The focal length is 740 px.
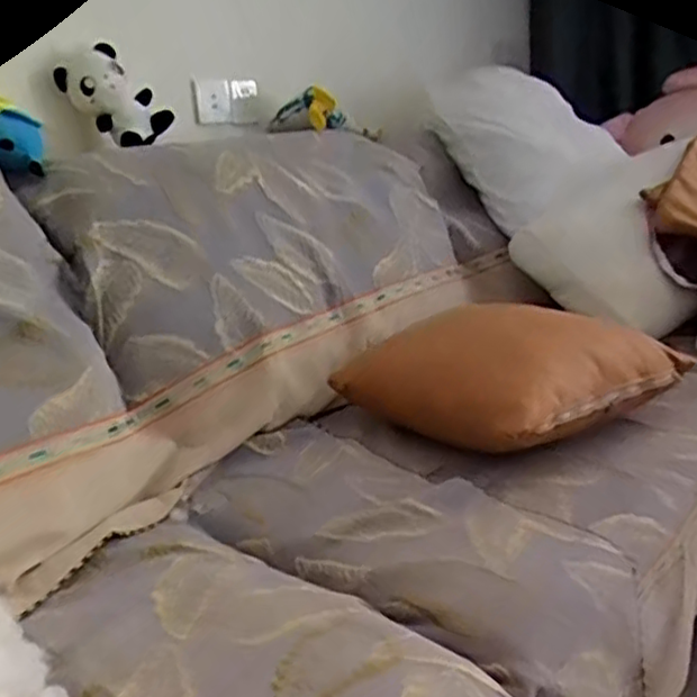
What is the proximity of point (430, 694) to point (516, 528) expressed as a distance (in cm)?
31.4

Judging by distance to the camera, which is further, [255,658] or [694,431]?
[694,431]

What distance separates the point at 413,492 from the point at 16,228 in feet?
2.340

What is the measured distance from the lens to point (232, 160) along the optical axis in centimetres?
143.3

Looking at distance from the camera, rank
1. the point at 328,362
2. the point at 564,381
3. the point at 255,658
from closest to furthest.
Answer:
1. the point at 255,658
2. the point at 564,381
3. the point at 328,362

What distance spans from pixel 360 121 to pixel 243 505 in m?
1.266

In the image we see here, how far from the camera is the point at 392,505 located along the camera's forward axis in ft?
3.406

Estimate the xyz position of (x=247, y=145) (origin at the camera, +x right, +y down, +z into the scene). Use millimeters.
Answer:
(-200, -403, 1468)

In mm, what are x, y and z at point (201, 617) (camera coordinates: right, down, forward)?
(-166, 305, 836)

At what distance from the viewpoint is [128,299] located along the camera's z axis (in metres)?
1.202

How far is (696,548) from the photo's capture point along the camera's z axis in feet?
3.492

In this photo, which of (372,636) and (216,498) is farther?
(216,498)

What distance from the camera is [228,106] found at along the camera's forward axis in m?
1.743

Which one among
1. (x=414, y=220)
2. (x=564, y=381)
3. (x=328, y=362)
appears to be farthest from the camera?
(x=414, y=220)

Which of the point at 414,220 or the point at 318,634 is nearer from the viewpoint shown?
the point at 318,634

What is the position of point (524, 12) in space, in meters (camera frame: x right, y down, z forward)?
(0.611, -1.165, 2.564)

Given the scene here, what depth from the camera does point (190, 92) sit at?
5.589 feet

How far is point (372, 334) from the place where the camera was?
5.025 feet

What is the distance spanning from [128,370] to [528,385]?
0.620 metres

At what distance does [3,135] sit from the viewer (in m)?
1.207

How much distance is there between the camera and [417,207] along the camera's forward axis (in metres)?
1.756

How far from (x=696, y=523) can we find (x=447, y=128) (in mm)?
1073

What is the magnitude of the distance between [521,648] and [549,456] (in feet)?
1.377
